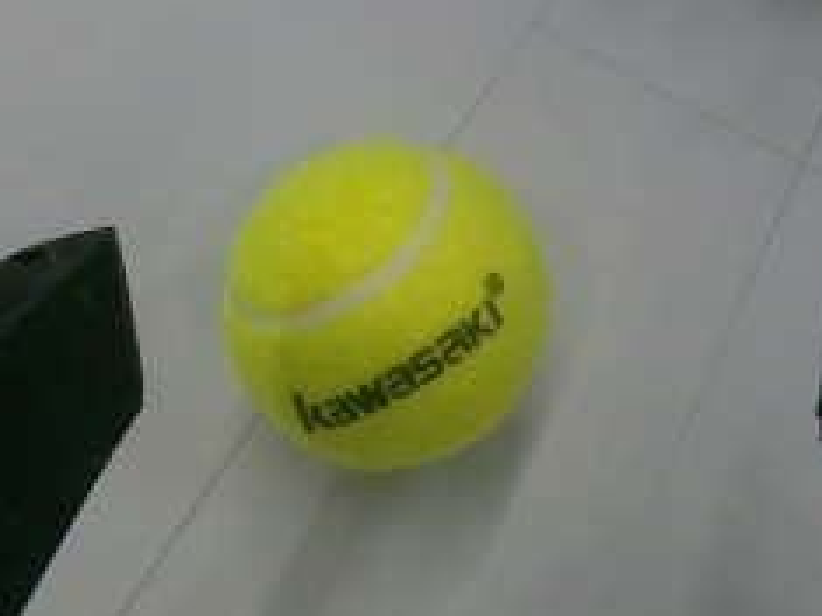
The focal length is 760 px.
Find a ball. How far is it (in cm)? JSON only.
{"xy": [386, 306], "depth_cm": 12.9}
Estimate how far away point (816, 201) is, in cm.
22.4
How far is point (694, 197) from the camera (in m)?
0.220
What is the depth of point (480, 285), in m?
0.133
